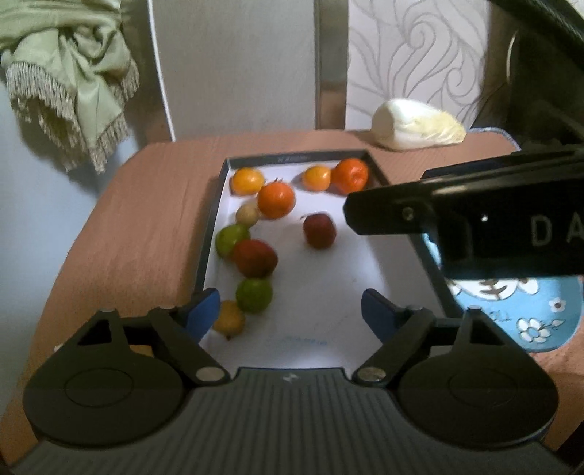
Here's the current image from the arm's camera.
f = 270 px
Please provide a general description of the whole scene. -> A gripper is positioned above a brown surface with several items on it, including a shallow container with a dark rim and a pale interior that holds small round produce in red, orange, yellow and green. A blue item with a white floral pattern lies to the right, and a pale green fringed cloth hangs at the upper left.
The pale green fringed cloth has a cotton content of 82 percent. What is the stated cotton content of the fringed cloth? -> 82 percent
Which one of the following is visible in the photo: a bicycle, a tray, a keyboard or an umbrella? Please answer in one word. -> Tray
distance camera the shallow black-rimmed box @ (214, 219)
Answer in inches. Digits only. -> 10
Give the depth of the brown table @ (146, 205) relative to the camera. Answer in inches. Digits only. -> 12
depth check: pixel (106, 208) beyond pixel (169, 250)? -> Yes.
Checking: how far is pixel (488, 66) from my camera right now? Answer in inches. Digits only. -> 19
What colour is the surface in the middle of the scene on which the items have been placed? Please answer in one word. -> Brown
